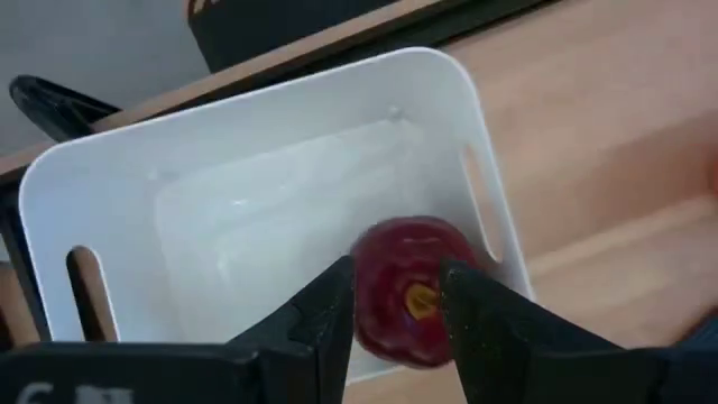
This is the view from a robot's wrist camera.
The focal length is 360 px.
between the spot at (505,171) and the spot at (154,33) which is further from camera
(A) the spot at (505,171)
(B) the spot at (154,33)
B
between the spot at (558,168) and the spot at (359,296) which is further from camera
(A) the spot at (558,168)
(B) the spot at (359,296)
A
Say whether the spot at (387,203) is located less than 30 cm from the camera that shot this.
(A) No
(B) Yes
B
Can you tell how far the spot at (663,104) is from the camera?
(A) 38.2 cm
(B) 23.1 cm
B
